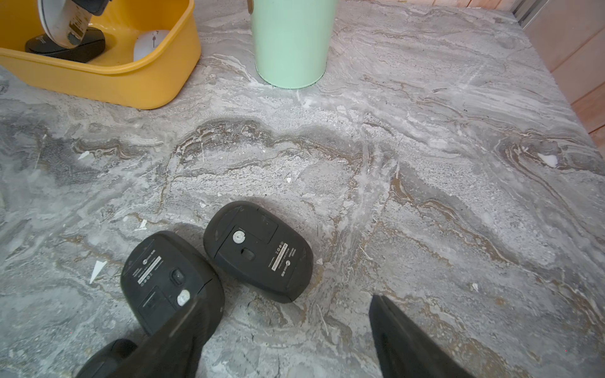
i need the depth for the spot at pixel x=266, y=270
6.9 inches
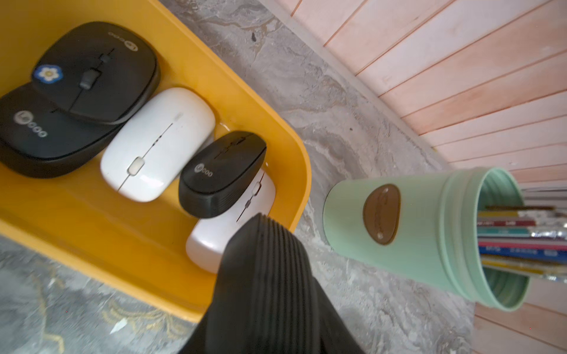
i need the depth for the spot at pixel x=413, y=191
7.3 inches
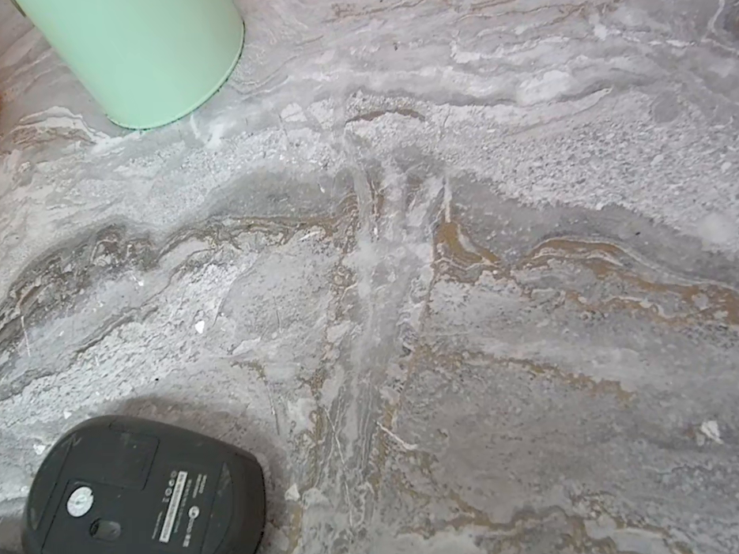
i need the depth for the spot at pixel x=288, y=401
8.8 inches
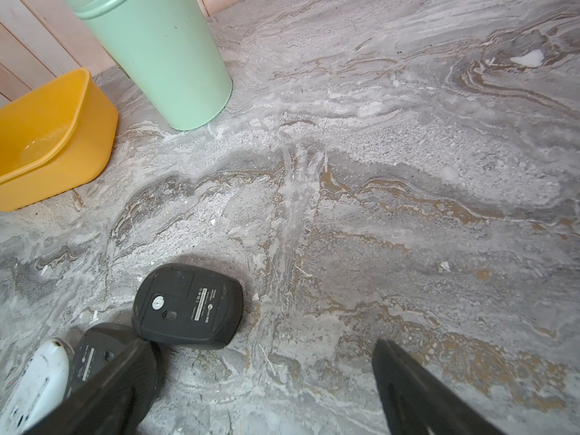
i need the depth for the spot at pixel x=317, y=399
6.9 inches
